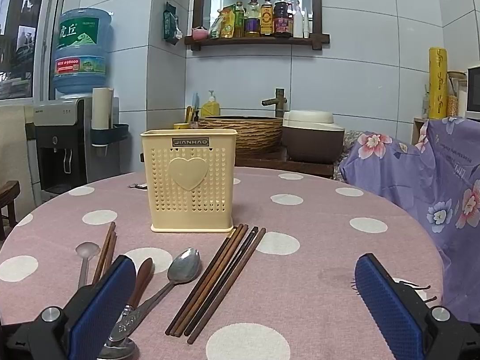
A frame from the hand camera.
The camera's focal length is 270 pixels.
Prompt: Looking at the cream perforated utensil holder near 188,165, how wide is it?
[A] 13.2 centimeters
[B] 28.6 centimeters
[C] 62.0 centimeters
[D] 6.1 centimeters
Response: [A]

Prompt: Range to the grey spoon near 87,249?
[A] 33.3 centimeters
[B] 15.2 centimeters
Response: [A]

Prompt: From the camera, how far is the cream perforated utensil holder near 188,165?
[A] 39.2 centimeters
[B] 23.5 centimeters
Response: [A]

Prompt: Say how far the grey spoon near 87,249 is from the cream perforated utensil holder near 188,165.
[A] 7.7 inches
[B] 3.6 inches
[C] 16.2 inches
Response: [A]

